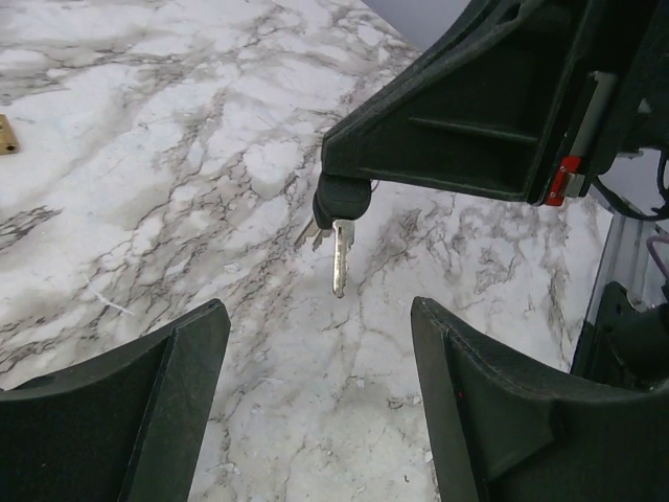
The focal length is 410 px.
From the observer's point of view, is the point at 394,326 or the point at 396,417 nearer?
the point at 396,417

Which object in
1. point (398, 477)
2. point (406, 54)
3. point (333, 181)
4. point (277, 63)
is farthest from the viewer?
point (406, 54)

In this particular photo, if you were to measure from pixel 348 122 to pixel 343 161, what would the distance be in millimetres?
15

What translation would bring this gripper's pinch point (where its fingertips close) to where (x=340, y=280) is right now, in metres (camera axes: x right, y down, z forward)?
(0.008, -0.009, 0.018)

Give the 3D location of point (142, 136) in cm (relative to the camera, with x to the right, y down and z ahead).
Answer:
(-15.7, -9.6, 32.6)

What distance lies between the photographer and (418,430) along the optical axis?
28.8 centimetres

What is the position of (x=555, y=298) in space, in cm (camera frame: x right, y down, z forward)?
(23.1, 4.5, 43.3)

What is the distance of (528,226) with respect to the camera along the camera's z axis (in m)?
0.48

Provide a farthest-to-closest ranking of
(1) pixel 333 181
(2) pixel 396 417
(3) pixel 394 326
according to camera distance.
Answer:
(3) pixel 394 326 > (2) pixel 396 417 > (1) pixel 333 181

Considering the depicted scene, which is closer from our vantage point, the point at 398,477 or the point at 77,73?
the point at 398,477

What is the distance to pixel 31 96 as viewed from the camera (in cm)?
30.5

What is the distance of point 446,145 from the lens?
159 millimetres

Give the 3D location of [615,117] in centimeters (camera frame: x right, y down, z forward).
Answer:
(9.7, -4.9, 14.2)

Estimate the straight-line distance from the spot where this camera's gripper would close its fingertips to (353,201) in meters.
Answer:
0.04

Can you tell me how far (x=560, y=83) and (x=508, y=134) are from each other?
2.3 cm

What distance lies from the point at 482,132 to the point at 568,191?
0.04 m

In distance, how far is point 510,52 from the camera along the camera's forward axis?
146 millimetres

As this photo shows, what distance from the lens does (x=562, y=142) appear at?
0.15m

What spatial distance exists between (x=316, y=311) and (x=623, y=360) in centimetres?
31.3

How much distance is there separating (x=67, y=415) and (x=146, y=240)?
0.793ft

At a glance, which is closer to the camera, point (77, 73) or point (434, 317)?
point (434, 317)

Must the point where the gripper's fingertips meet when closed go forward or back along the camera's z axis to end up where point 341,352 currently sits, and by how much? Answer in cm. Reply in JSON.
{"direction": "forward", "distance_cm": 14.7}

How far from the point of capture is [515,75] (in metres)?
0.15

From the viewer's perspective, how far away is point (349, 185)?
0.534ft

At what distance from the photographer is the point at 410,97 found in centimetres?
14.9

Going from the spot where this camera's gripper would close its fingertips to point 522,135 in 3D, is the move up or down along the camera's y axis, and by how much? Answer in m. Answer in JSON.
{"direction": "up", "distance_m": 0.064}

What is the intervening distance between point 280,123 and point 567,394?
38.3cm
